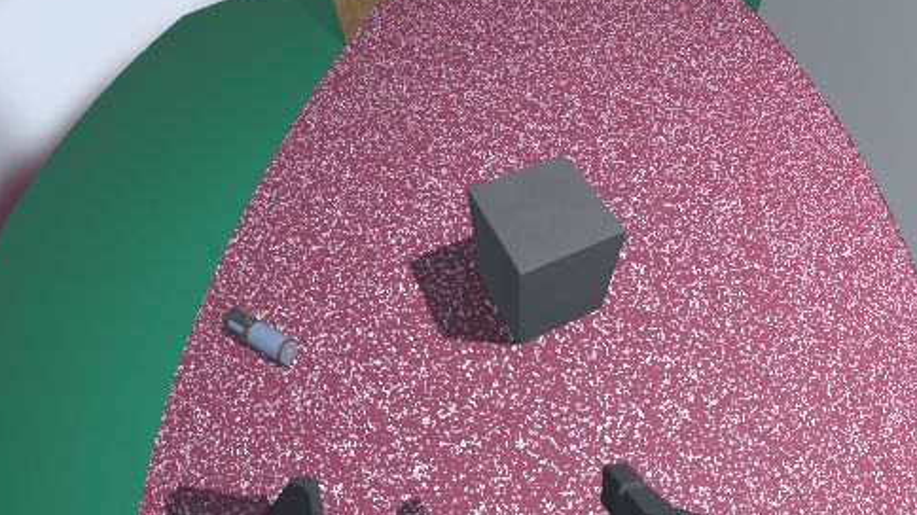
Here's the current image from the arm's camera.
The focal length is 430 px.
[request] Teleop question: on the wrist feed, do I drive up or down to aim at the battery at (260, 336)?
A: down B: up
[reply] B
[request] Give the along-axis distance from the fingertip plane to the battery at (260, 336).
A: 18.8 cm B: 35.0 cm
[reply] A
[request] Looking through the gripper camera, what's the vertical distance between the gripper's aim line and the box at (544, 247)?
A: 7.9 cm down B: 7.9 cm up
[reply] B
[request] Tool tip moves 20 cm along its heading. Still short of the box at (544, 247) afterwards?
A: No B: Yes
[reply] A
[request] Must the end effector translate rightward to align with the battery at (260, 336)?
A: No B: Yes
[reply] A
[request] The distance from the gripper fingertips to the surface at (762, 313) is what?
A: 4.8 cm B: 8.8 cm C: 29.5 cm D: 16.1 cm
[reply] C
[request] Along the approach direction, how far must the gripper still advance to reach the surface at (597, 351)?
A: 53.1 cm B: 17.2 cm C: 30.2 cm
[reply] B
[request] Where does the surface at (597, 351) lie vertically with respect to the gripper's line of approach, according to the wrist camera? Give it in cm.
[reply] 1.4 cm up
